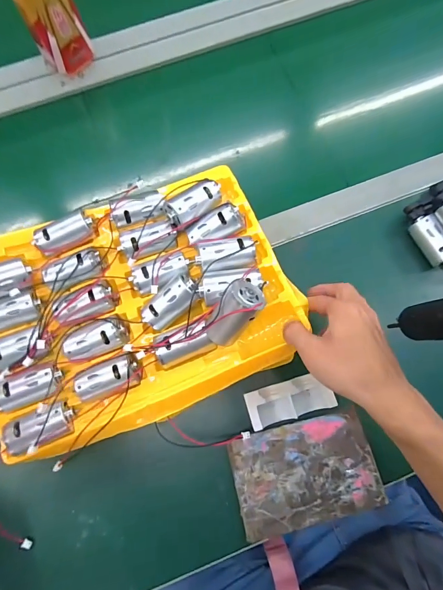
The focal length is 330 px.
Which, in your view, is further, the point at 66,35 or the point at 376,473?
the point at 66,35

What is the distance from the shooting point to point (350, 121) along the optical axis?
47.08 inches

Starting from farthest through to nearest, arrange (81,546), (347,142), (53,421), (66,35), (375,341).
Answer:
(347,142) → (66,35) → (81,546) → (53,421) → (375,341)

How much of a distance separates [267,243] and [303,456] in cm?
23.1

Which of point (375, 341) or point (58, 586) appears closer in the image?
point (375, 341)

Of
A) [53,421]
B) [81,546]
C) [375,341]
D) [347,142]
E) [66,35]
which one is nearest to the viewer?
[375,341]

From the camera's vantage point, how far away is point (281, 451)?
14.06 inches

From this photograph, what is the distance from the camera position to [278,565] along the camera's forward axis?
44.4 centimetres

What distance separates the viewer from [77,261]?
351 millimetres

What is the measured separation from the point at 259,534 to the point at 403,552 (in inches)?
7.74

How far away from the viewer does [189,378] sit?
0.34 meters

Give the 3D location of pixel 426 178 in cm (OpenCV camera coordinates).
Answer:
(26.3, -14.9, 42.4)

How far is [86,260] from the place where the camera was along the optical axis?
35.2cm

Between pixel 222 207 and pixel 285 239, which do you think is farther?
pixel 285 239

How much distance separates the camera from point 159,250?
14.20 inches

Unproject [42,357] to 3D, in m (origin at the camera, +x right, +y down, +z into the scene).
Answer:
(-0.184, 0.065, 0.340)

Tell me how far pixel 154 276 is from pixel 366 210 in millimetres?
295

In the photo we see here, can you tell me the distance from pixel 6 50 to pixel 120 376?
100.3 centimetres

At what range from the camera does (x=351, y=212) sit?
444 mm

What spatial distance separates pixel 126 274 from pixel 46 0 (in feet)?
1.19

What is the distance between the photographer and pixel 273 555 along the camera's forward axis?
1.513 feet

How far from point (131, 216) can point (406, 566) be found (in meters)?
0.51

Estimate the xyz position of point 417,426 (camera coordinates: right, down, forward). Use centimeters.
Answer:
(14.0, 9.4, 23.7)
